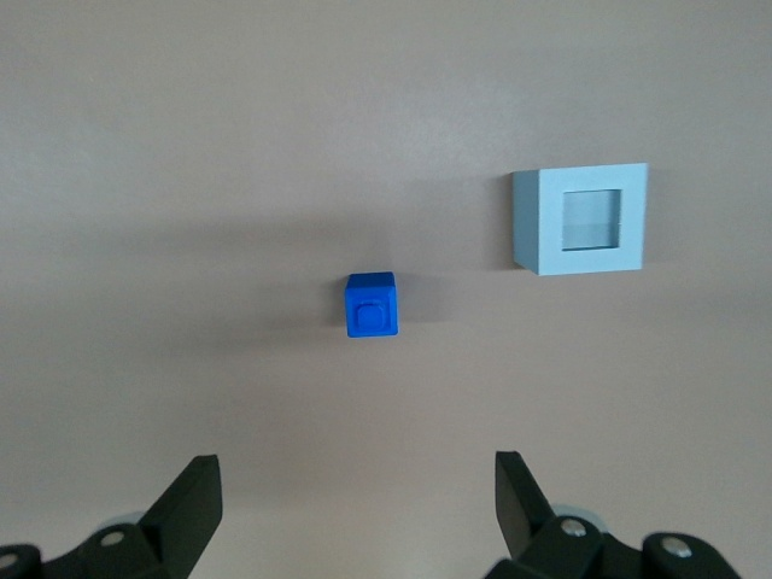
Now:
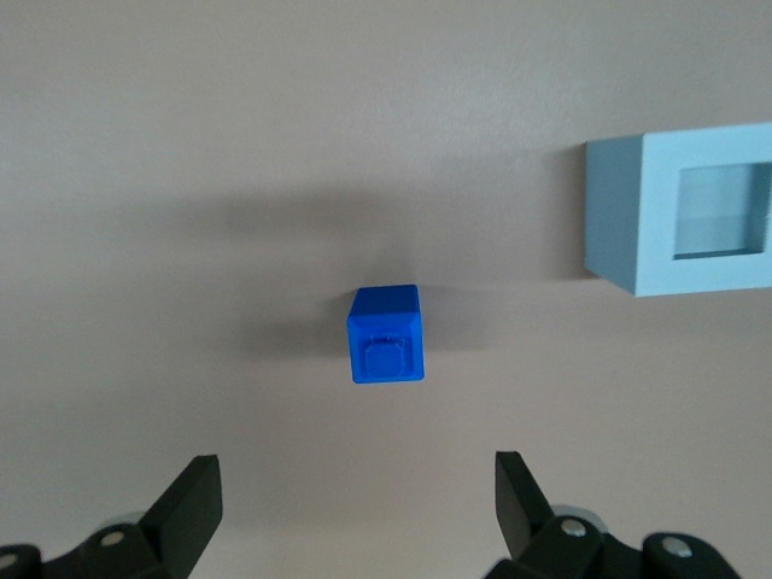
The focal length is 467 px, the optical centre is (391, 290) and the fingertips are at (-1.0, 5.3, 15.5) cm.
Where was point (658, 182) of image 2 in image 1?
[549, 200]
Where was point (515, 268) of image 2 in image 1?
[465, 261]
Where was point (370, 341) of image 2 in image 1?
[361, 305]
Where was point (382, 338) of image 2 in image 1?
[369, 303]
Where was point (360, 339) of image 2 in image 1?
[353, 304]
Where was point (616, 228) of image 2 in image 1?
[528, 231]
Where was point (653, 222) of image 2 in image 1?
[548, 226]
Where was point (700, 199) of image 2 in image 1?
[579, 212]
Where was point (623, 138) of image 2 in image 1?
[530, 171]
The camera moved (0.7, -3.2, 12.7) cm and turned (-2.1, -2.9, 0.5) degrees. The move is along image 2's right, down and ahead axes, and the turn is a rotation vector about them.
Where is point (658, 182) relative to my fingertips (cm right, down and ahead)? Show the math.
Same point in image 1: (549, 200)
Lens distortion: small
Corrected for the turn = (549, 200) rotated by (2.1, 2.9, -0.5) degrees = (576, 179)
Shift in x = 576 - 658 = -82 px
Pixels from centre = 576 - 391 = 185 px
Depth = (focal length * move right - pixels from centre * move ahead) / shift = (467 * 0.7 - 185 * 12.7) / (-82) = (326.9 - 2349.5) / (-82) = -2022.6 / (-82) = 24.7 cm
Right of the camera = (x - centre x) * depth / focal length = (658 - 391) * 24.7 / 467 = 14.1 cm
Down from the camera = (y - centre y) * depth / focal length = (182 - 290) * 24.7 / 467 = -5.7 cm
Offset = (right, down, depth) - fingertips = (14.1, -5.7, 24.7) - (-1.0, 5.3, 15.5) = (15.1, -11.0, 9.2) cm
Would the fingertips close on that exact spot? no
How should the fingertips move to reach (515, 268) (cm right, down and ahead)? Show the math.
Same point in image 1: (465, 261)
Lens distortion: small
Corrected for the turn = (465, 261) rotated by (2.1, 2.9, -0.5) degrees = (489, 243)
Shift in x = 489 - 515 = -26 px
Pixels from centre = 489 - 391 = 98 px
Depth = (focal length * move right - pixels from centre * move ahead) / shift = (467 * 0.7 - 98 * 12.7) / (-26) = (326.9 - 1244.6) / (-26) = -917.7 / (-26) = 35.3 cm
Right of the camera = (x - centre x) * depth / focal length = (515 - 391) * 35.3 / 467 = 9.4 cm
Down from the camera = (y - centre y) * depth / focal length = (268 - 290) * 35.3 / 467 = -1.7 cm
Offset = (right, down, depth) - fingertips = (9.4, -1.7, 35.3) - (-1.0, 5.3, 15.5) = (10.4, -7.0, 19.8) cm
Would the fingertips close on that exact spot? no
